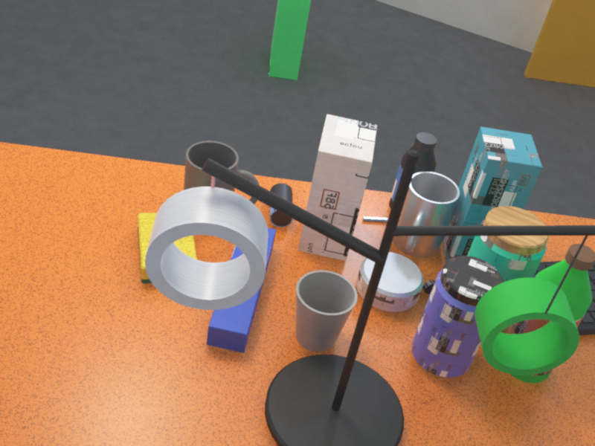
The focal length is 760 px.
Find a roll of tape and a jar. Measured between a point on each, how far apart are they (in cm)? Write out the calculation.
Roll of tape: pixel (204, 276), depth ≈ 69.2 cm
Jar: pixel (453, 317), depth ≈ 84.8 cm
Gap in the image plane ≈ 26.4 cm
Depth gap = 84.8 - 69.2 = 15.6 cm
Distance = sqrt(gap in the image plane^2 + depth gap^2) = sqrt(26.4^2 + 15.6^2) = 30.7 cm
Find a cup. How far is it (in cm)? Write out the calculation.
Position in the image: (326, 299)
Opposite edges: (325, 350), (327, 271)
Size in pixels = sqrt((327 - 325)^2 + (350 - 271)^2) = 79 px
True size ≈ 9.5 cm
Distance from the camera = focal length * true size / size in pixels = 760 * 9.5 / 79 = 91.4 cm
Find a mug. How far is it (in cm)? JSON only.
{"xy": [426, 212], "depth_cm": 102.2}
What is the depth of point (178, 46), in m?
3.13
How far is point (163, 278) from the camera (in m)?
0.66
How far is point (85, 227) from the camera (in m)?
1.02
